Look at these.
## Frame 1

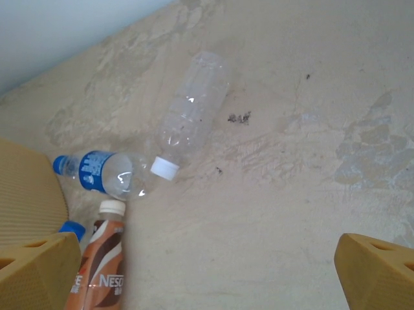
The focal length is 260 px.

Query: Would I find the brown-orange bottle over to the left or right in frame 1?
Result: Left.
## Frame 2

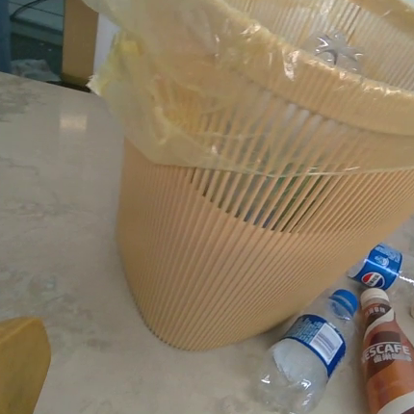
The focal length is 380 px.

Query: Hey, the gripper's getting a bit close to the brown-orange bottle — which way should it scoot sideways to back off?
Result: Left.
